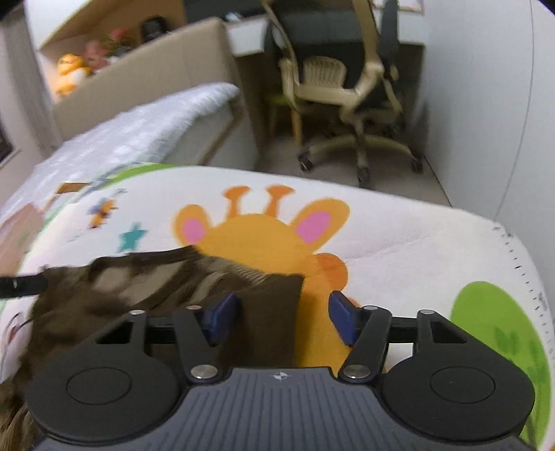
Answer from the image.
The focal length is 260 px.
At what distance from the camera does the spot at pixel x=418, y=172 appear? I'd estimate 1060 mm.
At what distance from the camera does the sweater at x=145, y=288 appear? I'd estimate 176 mm.
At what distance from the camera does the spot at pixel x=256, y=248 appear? I'd estimate 216 mm.
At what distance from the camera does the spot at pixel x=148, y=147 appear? I'd estimate 558 mm.
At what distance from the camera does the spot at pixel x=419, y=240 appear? I'd estimate 192 mm.
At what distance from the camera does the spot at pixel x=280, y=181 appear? I'd estimate 271 mm.
